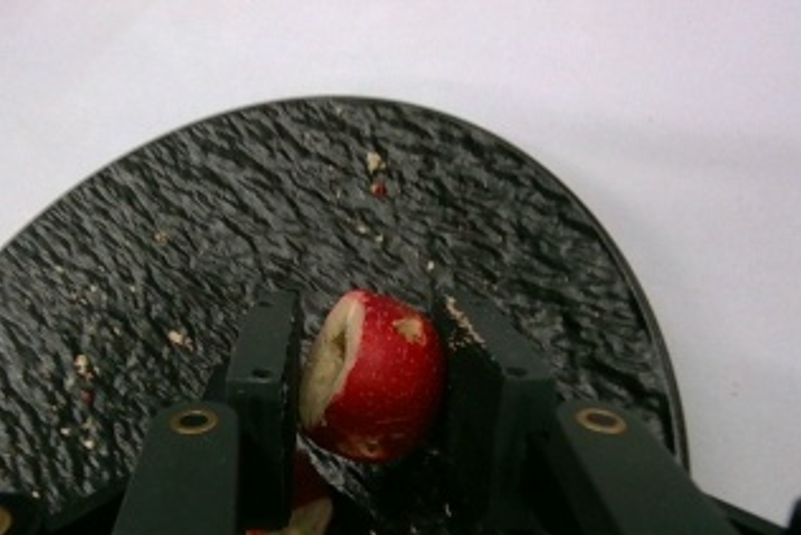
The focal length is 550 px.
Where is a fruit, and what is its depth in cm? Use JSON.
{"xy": [371, 384], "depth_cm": 8.5}
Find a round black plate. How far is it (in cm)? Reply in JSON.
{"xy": [257, 206], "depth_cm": 17.0}
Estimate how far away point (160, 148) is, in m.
0.19
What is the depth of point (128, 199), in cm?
18.7
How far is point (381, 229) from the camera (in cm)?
14.7
